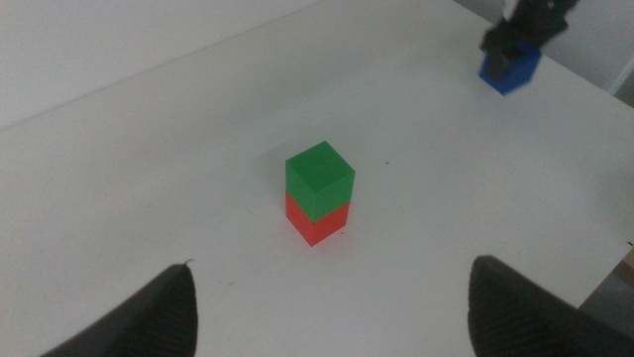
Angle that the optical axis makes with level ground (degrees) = 51
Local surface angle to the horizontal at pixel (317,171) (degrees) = 7
